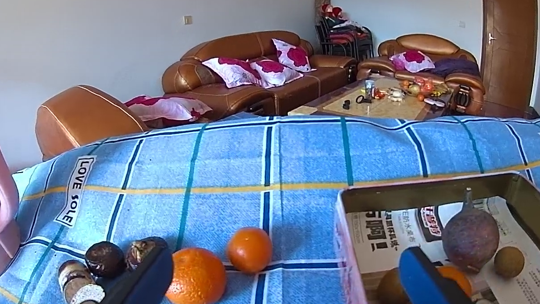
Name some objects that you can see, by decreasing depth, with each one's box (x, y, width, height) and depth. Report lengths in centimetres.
pink floral pillow: [272, 39, 42, 33], 280.7 cm
pink floral pillow: [389, 50, 46, 23], 280.2 cm
brown leather sofa: [357, 34, 129, 81], 239.0 cm
pink floral pillow: [251, 59, 52, 30], 231.3 cm
brown leather sofa: [162, 31, 195, 88], 209.5 cm
pink floral pillow: [202, 58, 60, 31], 205.2 cm
pink floral pillow: [125, 96, 87, 26], 121.2 cm
brown leather sofa: [35, 85, 114, 75], 81.4 cm
small brown fruit: [126, 236, 42, 35], 19.2 cm
orange fruit: [226, 227, 46, 47], 18.8 cm
small brown fruit: [85, 241, 41, 37], 18.6 cm
purple round fruit: [442, 188, 58, 85], 15.6 cm
orange fruit: [437, 266, 35, 31], 14.1 cm

